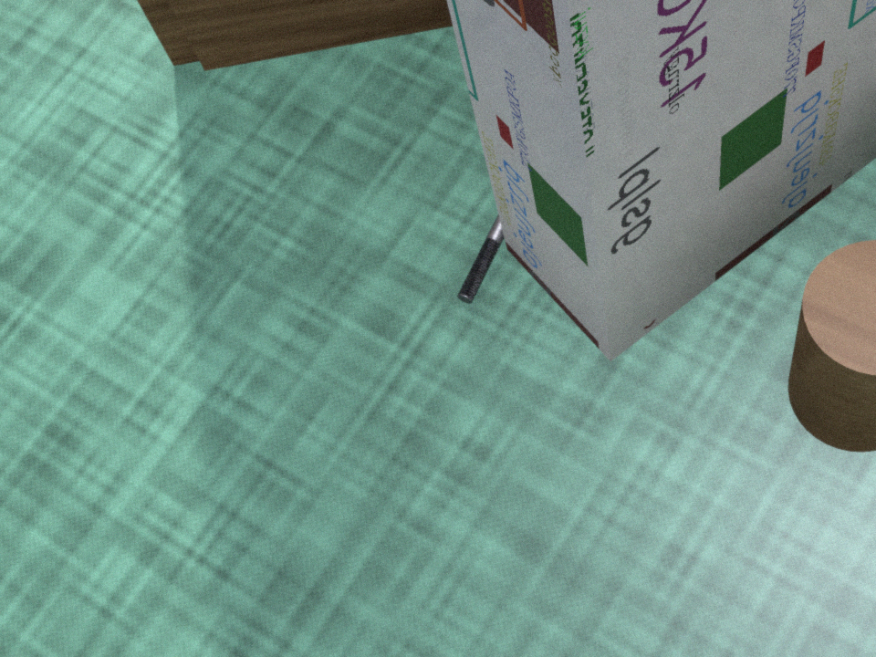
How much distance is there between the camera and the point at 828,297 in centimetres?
26.7

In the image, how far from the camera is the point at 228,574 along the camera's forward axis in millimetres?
306

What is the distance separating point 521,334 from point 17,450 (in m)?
0.123

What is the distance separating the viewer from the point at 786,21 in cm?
24.5

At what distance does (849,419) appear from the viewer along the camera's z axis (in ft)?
0.919

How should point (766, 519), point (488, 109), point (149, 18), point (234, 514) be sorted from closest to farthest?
1. point (488, 109)
2. point (766, 519)
3. point (234, 514)
4. point (149, 18)

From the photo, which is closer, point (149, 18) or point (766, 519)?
point (766, 519)

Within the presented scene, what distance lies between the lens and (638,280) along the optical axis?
288mm

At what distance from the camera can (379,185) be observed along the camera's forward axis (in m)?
0.344

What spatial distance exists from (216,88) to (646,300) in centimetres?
13.6

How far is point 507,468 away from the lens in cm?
30.6

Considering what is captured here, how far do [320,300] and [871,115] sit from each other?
0.134m

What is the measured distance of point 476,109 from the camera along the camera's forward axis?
0.899 feet

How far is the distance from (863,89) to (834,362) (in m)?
0.065

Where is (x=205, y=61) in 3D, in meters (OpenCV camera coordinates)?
(-0.062, -0.071, 0.365)

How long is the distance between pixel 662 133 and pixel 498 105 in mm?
32

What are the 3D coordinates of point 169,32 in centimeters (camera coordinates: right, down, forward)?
(-7.0, -7.7, 35.8)

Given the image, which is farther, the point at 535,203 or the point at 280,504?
the point at 280,504

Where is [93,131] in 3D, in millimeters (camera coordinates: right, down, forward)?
(-92, -52, 365)

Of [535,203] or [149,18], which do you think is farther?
[149,18]

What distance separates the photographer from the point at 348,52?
363 mm

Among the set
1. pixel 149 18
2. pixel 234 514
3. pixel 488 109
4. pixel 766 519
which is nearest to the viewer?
pixel 488 109

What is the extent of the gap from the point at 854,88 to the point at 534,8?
0.104 m
